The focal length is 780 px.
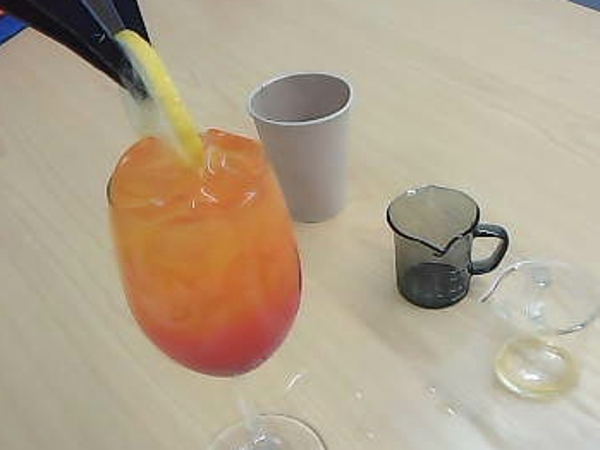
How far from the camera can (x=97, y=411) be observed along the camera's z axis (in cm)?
48.5

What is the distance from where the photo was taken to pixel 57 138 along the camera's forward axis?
29.69 inches

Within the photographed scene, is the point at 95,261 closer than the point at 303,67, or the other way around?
the point at 95,261

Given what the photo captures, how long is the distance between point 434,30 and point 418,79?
0.11m

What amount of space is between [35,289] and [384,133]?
1.050 ft

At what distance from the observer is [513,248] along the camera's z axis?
0.56m

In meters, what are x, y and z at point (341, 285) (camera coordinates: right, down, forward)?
(0.029, 0.043, 0.548)

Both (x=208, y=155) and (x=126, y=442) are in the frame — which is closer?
(x=208, y=155)

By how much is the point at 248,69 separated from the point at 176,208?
0.55m

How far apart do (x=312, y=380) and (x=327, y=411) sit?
27 mm

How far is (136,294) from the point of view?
32.1 centimetres

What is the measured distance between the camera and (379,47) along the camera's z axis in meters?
0.82

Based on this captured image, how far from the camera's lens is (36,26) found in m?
0.33

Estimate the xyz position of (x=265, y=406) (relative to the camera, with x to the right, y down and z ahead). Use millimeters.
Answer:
(-21, 111, 472)

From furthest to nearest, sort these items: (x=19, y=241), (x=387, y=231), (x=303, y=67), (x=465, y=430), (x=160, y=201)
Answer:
(x=303, y=67) > (x=19, y=241) > (x=387, y=231) > (x=465, y=430) > (x=160, y=201)

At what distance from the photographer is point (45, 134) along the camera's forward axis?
2.501 feet

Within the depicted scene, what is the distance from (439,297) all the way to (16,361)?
0.29 m

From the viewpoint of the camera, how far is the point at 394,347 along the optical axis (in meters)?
0.50

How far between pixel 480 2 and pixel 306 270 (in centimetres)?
46.0

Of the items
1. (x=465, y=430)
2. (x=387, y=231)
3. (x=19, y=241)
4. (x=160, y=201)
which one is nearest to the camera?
(x=160, y=201)

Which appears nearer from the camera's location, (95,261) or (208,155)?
(208,155)

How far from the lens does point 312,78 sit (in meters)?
0.59

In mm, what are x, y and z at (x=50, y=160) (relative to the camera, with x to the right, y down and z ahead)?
(-226, -58, 725)
